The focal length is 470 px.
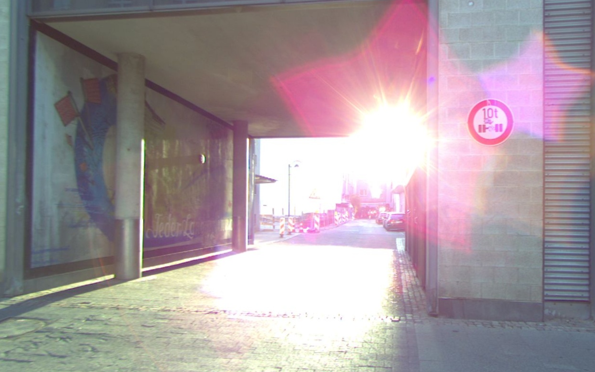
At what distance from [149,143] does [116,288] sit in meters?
4.19

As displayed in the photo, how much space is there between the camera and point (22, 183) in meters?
7.52

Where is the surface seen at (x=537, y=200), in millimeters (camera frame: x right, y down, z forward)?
(3049, 179, 5838)

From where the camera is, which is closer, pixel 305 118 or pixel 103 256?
pixel 103 256

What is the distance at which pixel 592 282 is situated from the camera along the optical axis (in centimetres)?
583

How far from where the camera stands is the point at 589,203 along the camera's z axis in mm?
5886

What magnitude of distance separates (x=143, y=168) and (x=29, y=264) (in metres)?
2.68

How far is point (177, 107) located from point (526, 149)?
9.31 metres

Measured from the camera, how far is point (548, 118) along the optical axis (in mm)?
6047

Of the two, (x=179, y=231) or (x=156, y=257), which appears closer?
(x=156, y=257)

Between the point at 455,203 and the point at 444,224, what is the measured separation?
30 centimetres

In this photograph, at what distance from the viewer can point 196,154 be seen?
45.5 feet

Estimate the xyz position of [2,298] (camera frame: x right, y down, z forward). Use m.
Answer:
(-4.33, 1.60, 7.20)

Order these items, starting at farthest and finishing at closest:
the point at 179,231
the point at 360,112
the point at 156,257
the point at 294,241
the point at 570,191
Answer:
1. the point at 294,241
2. the point at 360,112
3. the point at 179,231
4. the point at 156,257
5. the point at 570,191

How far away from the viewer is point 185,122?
1326cm

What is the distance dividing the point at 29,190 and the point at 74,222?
3.90 ft

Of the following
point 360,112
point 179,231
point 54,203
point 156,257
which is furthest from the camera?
point 360,112

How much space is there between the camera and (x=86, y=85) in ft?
29.8

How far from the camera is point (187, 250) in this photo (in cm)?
1327

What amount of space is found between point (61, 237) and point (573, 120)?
8203 millimetres

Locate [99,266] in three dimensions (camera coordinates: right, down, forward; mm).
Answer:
(-3834, 1514, 9436)

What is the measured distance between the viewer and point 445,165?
610 centimetres

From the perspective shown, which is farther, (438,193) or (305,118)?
(305,118)
